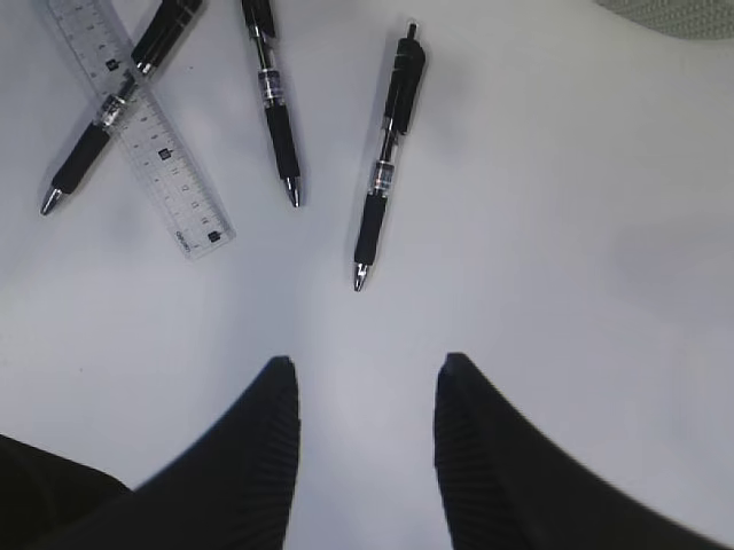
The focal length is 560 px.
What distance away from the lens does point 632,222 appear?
1.059ft

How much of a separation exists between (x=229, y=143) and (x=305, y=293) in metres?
0.09

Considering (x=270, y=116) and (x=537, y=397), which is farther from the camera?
(x=537, y=397)

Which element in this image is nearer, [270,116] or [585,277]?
[270,116]

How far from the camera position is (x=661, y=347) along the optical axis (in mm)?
330

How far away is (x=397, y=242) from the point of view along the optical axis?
0.32 metres

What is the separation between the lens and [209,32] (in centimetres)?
30.1

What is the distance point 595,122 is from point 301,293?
191mm

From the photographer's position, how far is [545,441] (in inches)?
3.24

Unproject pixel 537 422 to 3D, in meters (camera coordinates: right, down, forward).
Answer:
(0.098, 0.099, 0.329)

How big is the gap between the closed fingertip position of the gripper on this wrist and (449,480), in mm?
28

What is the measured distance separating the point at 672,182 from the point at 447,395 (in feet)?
0.91

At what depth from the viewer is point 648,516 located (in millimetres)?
66

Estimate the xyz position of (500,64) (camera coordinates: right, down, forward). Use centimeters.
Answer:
(7.2, -10.4, 31.2)

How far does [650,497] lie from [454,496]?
0.982ft

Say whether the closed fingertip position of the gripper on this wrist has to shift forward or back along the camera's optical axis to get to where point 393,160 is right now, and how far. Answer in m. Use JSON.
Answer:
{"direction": "forward", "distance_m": 0.188}

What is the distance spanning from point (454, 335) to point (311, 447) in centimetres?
10.4

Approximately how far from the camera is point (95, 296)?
0.31 meters

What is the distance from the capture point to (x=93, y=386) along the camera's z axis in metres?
0.31

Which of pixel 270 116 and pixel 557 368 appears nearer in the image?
pixel 270 116

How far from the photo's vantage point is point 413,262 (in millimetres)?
318

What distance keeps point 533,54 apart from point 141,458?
0.31 meters

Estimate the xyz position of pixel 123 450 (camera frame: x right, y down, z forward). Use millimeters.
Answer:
(-137, 110, 317)

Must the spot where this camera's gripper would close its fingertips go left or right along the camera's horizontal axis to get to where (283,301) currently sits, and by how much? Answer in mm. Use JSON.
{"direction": "left", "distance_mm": 47}

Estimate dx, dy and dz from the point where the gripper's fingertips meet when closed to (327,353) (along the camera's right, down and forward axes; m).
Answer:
(-0.023, 0.031, 0.198)
